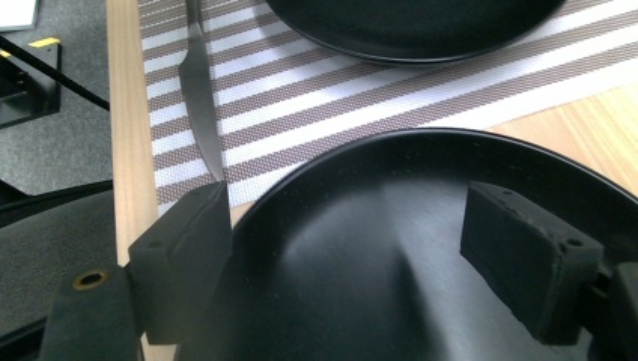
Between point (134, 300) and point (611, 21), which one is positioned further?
point (611, 21)

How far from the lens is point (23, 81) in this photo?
1074 mm

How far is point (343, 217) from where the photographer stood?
0.157 m

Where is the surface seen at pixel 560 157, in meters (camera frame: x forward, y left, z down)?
(0.142, -0.106, -0.010)

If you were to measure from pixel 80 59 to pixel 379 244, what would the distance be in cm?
138.3

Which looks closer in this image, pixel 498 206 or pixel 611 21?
pixel 498 206

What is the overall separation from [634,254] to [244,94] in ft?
0.702

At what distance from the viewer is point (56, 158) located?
3.247 feet

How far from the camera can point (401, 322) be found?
0.479 feet

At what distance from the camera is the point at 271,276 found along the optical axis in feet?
0.486

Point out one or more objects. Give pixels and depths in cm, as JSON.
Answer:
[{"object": "striped placemat", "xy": [339, 98], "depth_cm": 20.7}, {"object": "table knife", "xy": [203, 98], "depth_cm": 21.4}, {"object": "black plate", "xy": [413, 24], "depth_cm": 21.3}]

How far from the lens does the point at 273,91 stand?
0.214m

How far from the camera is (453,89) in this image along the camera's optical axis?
0.202m

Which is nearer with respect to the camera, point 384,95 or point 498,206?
point 498,206

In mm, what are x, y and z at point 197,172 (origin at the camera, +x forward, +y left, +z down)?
(196, 72, -5)

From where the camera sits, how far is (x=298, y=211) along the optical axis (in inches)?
6.00

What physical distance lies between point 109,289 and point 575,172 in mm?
172

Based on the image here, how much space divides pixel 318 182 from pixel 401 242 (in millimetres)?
49
